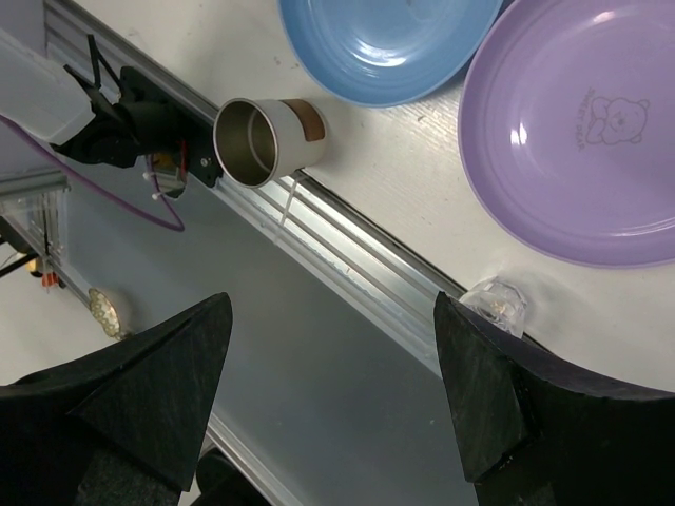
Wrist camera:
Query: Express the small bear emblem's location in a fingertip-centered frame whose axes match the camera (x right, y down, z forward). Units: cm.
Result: [18.8, -10.6, 12.7]
